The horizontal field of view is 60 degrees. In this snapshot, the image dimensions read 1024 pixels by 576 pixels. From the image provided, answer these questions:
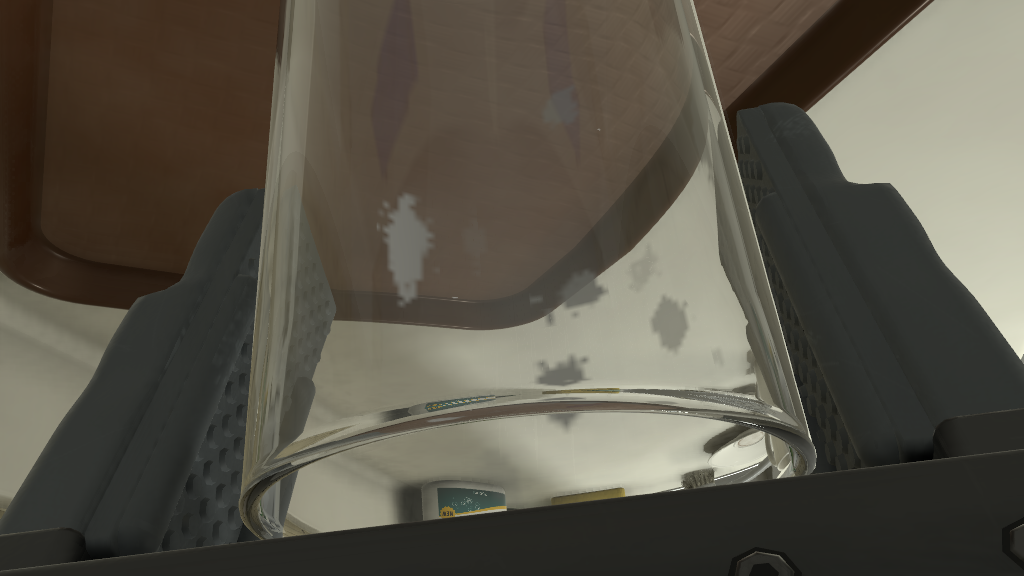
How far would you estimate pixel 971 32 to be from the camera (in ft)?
1.213

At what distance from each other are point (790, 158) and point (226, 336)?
0.264ft

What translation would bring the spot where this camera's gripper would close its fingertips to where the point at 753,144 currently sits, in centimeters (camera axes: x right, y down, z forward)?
(3.5, -0.9, -2.2)

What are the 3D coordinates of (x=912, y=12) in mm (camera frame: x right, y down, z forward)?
(148, -102, 328)

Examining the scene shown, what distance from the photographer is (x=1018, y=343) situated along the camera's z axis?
2.251ft

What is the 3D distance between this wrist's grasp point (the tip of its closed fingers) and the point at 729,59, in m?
0.247

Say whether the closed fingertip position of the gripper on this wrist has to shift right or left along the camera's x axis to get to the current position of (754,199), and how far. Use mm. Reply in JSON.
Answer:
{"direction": "right", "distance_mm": 36}

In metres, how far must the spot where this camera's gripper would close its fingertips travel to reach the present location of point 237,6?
0.214

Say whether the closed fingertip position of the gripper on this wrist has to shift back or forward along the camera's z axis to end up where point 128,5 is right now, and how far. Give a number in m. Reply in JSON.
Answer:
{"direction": "forward", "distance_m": 0.163}

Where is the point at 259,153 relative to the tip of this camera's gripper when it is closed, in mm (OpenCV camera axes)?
(-113, -48, 243)

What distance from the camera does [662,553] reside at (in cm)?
6.3

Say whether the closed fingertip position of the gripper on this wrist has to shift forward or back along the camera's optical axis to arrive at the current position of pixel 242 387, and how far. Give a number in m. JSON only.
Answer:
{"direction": "back", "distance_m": 0.030}

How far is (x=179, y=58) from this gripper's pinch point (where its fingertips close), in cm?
24.0

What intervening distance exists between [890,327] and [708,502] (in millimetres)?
37

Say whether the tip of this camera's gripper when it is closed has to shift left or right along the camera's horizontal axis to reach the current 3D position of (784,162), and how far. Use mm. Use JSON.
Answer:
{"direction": "right", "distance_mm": 37}

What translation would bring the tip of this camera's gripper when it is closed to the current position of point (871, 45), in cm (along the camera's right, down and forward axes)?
(13.8, -8.2, 19.0)

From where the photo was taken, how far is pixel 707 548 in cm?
6.2

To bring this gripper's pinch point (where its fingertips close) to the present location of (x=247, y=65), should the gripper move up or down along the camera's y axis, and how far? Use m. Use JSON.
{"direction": "up", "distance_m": 0.075}

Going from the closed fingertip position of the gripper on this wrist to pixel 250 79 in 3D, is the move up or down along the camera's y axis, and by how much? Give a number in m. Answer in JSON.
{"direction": "up", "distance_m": 0.071}
